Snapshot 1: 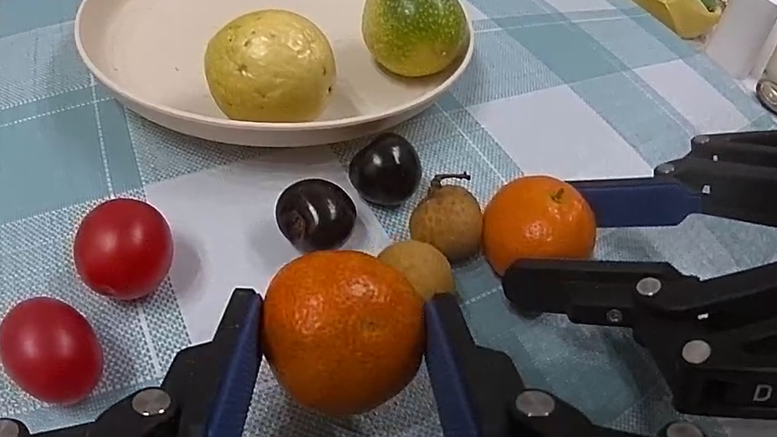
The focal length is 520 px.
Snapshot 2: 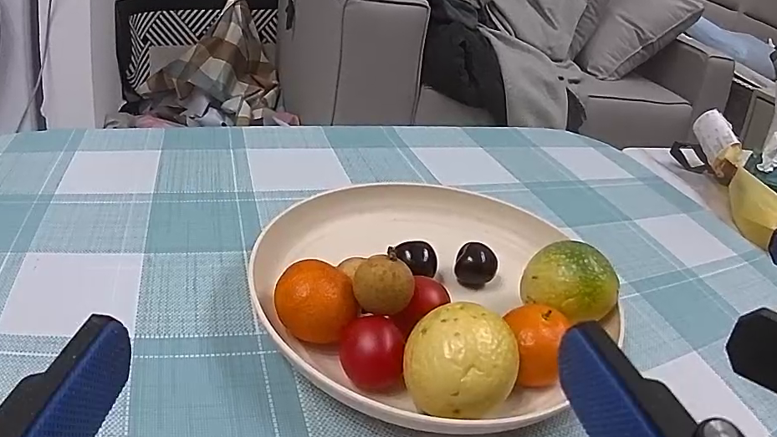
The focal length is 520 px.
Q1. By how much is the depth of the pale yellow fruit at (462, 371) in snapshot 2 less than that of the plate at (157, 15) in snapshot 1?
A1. 3.3 inches.

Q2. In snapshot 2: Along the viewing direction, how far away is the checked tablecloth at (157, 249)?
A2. Approximately 11.4 inches.

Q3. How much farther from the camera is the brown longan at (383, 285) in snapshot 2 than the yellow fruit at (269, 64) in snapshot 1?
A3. 1.7 inches.

